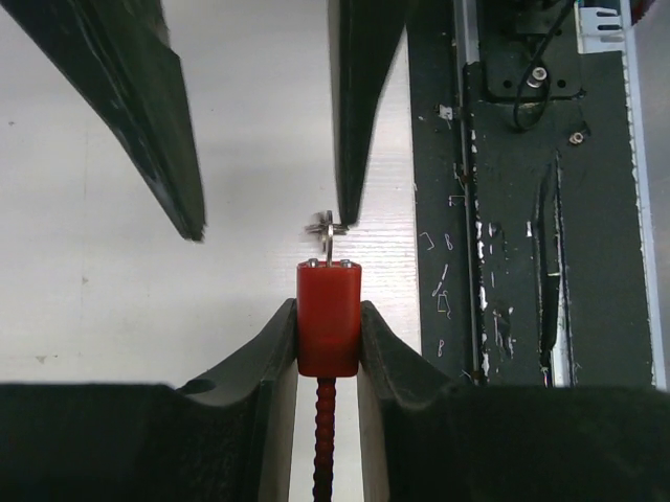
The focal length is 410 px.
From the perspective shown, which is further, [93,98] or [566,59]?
[566,59]

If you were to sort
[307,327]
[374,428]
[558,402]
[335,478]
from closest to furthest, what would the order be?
[558,402] → [374,428] → [307,327] → [335,478]

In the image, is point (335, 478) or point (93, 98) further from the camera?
point (335, 478)

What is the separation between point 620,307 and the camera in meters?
0.287

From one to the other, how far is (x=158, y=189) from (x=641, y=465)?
10.5 centimetres

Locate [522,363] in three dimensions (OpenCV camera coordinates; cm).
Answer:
(13.1, 7.6, 28.6)

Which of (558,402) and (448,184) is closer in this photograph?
(558,402)

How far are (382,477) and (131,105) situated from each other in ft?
0.294

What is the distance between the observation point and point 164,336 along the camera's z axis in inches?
11.21

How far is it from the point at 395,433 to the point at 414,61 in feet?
1.051

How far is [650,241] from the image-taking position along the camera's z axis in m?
0.292

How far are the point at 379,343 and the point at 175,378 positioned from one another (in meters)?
0.228

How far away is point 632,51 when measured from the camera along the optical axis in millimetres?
305

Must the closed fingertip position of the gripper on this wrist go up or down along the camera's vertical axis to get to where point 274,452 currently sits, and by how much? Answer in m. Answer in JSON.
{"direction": "down", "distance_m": 0.022}

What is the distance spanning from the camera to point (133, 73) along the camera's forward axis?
8.5 cm

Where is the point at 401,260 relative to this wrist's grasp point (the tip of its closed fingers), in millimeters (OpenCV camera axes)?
(50, -16, 143)

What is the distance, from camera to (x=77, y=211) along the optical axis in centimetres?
29.1

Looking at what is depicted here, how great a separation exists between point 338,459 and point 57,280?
0.235 metres

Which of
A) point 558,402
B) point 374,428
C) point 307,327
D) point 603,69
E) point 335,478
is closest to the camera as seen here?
point 558,402

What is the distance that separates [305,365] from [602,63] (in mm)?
333

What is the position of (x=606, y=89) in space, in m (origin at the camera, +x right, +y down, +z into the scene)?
(0.202, -0.125, 0.301)

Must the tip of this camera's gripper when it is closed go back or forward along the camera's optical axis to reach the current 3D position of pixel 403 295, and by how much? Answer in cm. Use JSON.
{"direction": "forward", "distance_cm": 14.1}

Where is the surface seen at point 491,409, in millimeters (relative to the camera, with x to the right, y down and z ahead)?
(13, 13, 33)

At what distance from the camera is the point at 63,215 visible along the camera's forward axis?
0.954 feet

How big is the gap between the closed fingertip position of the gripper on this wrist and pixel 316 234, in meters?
0.144

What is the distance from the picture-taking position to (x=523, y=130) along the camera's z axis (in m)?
0.297

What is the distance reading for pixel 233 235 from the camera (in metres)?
0.292
